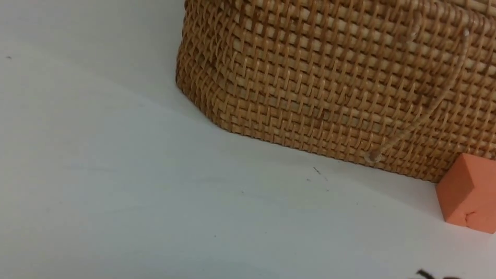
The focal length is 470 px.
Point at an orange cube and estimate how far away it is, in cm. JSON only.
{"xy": [479, 192], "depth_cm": 29.2}
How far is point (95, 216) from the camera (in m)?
0.241
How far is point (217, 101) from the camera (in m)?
0.309
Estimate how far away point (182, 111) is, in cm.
32.5
